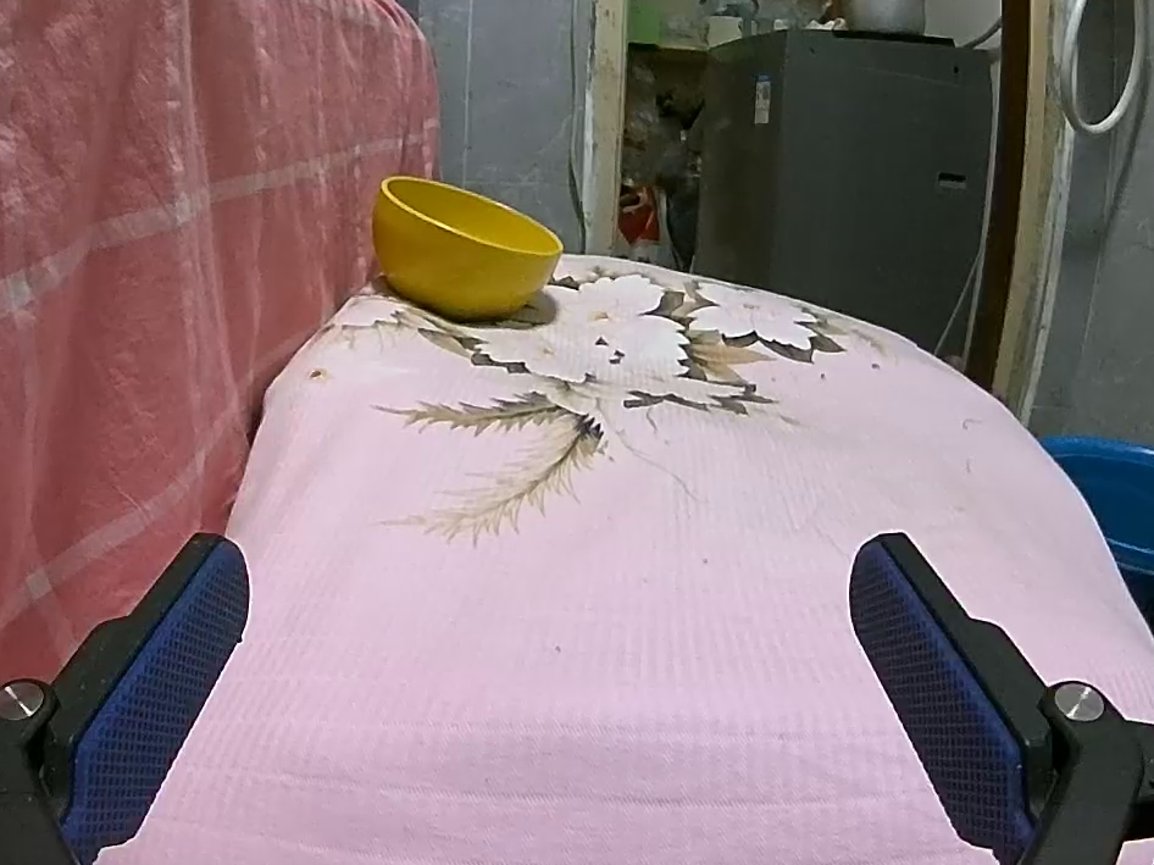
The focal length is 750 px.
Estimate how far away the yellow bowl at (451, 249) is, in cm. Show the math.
Actual size ≈ 12.3 cm
Opposite edges: (374, 219), (542, 287)
Size in the image = √((542 − 374)² + (287 − 219)²) = 181 px
Distance = focal length × actual size ÷ size in the image = 750 × 12.3 ÷ 181 = 51.0 cm
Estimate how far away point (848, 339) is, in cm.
53.9
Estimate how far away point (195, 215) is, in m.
0.288
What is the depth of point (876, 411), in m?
0.432
